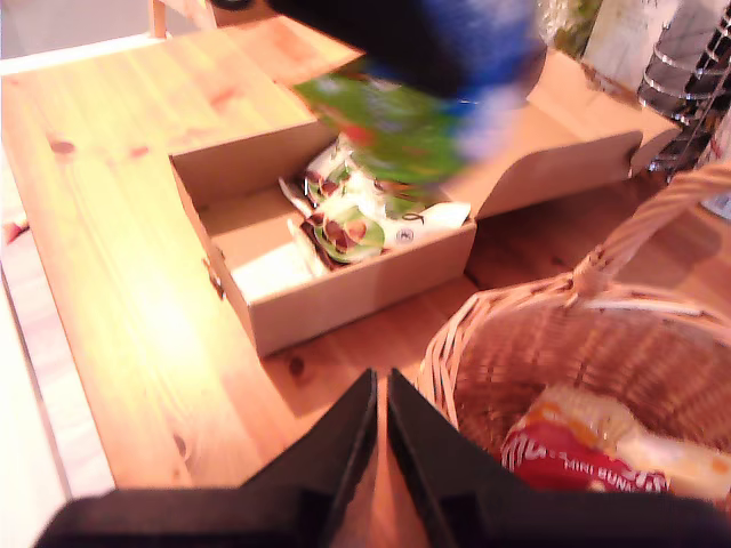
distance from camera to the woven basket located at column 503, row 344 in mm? Roughly 338 millimetres
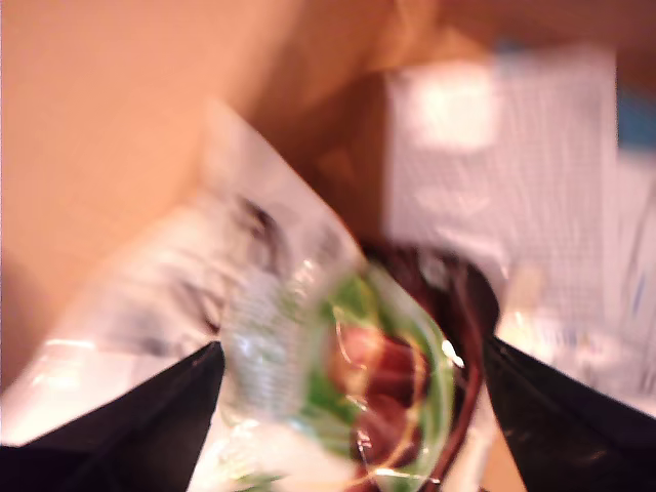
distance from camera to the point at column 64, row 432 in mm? Roughly 84 millimetres
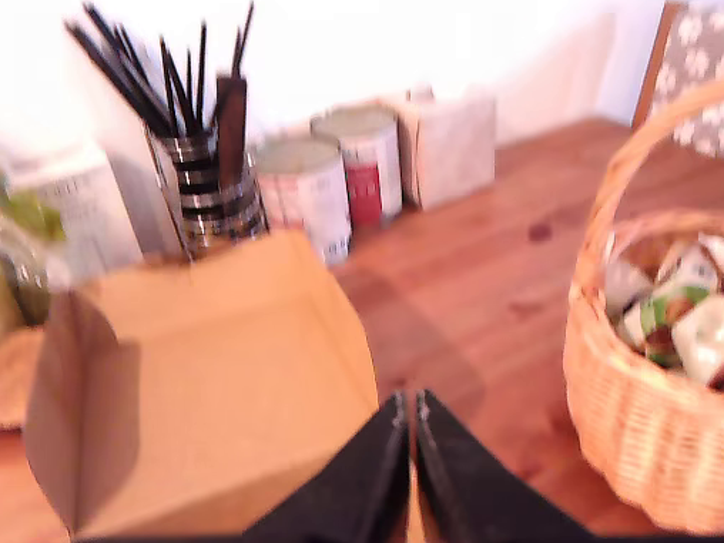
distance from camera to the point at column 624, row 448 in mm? Roughly 387 millimetres
